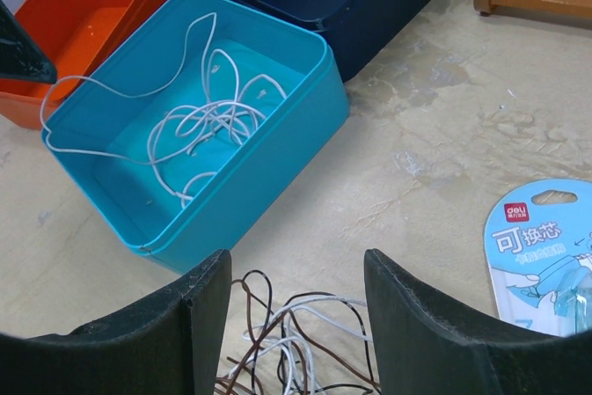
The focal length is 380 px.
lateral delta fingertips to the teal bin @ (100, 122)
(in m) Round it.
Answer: 0.18 metres to the left
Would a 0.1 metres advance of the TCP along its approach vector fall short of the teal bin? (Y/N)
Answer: Y
